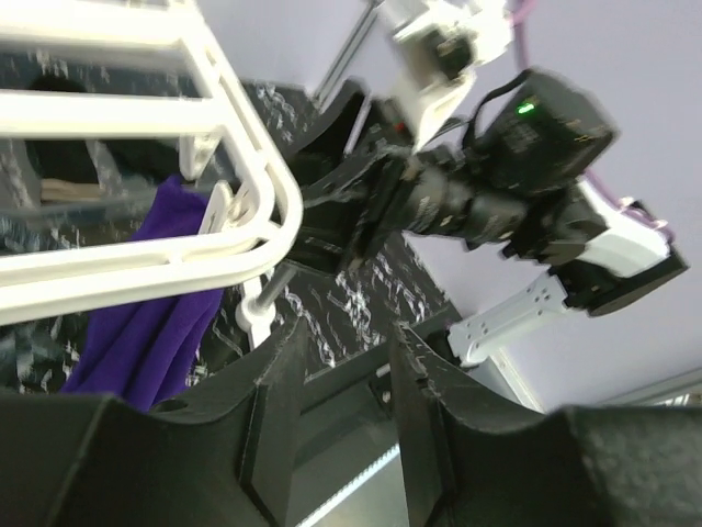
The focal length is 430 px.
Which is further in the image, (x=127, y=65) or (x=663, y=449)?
(x=127, y=65)

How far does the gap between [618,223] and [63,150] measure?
74.4 cm

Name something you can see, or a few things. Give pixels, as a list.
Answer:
- sock (143, 329)

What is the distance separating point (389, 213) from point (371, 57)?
958mm

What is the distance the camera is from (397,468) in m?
0.674

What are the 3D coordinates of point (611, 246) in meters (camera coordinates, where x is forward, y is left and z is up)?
(0.400, -0.244, 0.020)

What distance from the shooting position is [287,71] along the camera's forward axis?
1.091 metres

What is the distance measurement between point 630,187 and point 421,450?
86.0cm

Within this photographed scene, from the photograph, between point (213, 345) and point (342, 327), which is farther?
point (342, 327)

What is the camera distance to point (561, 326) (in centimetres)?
88.6

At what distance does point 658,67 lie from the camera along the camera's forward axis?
0.708 m

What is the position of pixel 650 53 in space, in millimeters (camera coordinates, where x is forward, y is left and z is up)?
(710, -501, 360)

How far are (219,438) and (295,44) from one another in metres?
1.124

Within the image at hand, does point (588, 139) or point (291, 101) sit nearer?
point (588, 139)

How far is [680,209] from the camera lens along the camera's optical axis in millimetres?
725

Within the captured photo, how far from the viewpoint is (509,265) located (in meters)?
0.919

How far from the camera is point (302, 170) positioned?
11.25 inches

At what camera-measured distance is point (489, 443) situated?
4.9cm
